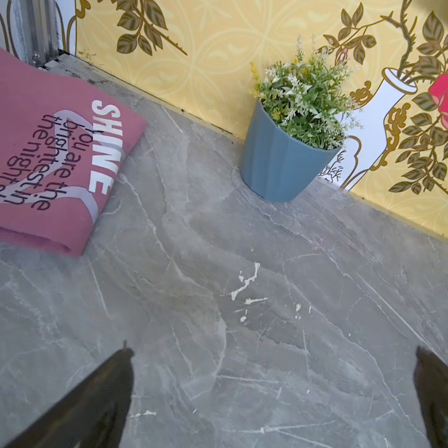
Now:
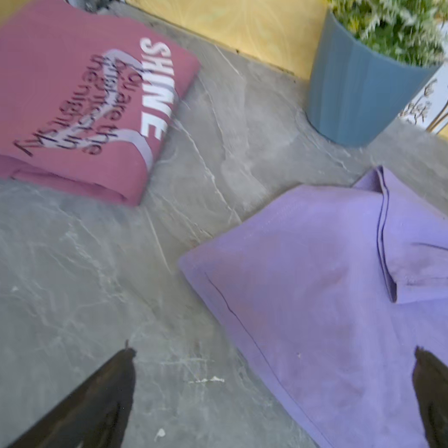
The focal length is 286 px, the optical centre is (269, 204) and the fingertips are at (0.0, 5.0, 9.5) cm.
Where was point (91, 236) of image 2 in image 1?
[31, 285]
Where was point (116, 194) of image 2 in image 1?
[60, 245]
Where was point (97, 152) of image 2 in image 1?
[46, 208]
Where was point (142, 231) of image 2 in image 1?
[84, 279]
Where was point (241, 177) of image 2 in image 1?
[180, 228]
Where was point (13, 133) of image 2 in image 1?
out of view
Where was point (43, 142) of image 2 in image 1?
out of view
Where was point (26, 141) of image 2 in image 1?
out of view
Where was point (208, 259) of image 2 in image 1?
[146, 305]
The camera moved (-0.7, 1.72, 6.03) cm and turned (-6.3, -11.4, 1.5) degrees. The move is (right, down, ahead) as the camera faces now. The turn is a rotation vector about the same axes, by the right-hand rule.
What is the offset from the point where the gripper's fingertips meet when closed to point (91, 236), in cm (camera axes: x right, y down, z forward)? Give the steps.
In image 1: (31, 285)
Lens distortion: small
With the camera's turn undone = (31, 285) rotated by (6.3, 11.4, -1.5) degrees = (120, 249)
Shift in x = 120 - 91 = 29 px
Pixels from centre = 120 - 269 = -149 px
Depth = (focal length * move right - pixels from centre * move ahead) / shift = (286 * (-0.7) - (-149) * 6.03) / 29 = (-200.2 - (-898.47)) / 29 = 698.27 / 29 = 24.1 cm
Right of the camera ~ -15.1 cm
Down from the camera ~ 2.5 cm
Offset = (right, down, depth) - fingertips = (-15.1, 2.5, 24.1) - (0.0, 5.0, 9.5) = (-15.1, -2.5, 14.6) cm
If I closed now, would that point be between the fingertips? no
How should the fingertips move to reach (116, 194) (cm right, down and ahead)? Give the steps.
In image 1: (60, 245)
Lens distortion: small
With the camera's turn undone = (60, 245) rotated by (6.3, 11.4, -1.5) degrees = (139, 215)
Shift in x = 139 - 116 = 23 px
Pixels from centre = 139 - 269 = -130 px
Depth = (focal length * move right - pixels from centre * move ahead) / shift = (286 * (-0.7) - (-130) * 6.03) / 23 = (-200.2 - (-783.9)) / 23 = 583.7 / 23 = 25.4 cm
Right of the camera = (x - centre x) * depth / focal length = (116 - 269) * 25.4 / 286 = -13.6 cm
Down from the camera = (y - centre y) * depth / focal length = (194 - 204) * 25.4 / 286 = -0.9 cm
Offset = (right, down, depth) - fingertips = (-13.6, -0.9, 25.4) - (0.0, 5.0, 9.5) = (-13.6, -5.9, 15.9) cm
If I closed now, would that point be between the fingertips? no
